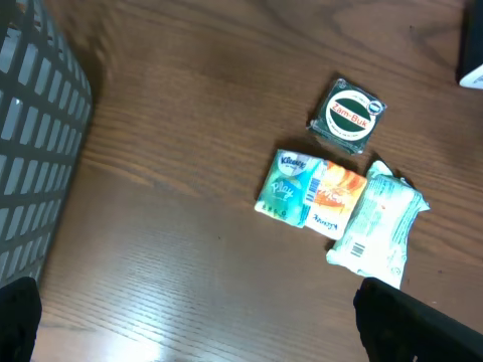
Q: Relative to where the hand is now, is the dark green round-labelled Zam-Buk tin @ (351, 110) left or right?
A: right
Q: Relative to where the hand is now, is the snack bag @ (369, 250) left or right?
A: right
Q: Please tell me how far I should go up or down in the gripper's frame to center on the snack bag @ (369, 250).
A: 0.148 m down
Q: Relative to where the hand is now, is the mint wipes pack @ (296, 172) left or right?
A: right
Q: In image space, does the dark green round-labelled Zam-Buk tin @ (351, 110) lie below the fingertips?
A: no
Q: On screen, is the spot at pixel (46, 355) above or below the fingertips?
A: below
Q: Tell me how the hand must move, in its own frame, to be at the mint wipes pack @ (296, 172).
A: 0.106 m to the right, 0.070 m down, 0.241 m forward
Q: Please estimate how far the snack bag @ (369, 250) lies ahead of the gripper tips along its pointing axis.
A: around 0.210 m
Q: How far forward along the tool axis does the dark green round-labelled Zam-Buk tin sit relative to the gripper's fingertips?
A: around 0.288 m
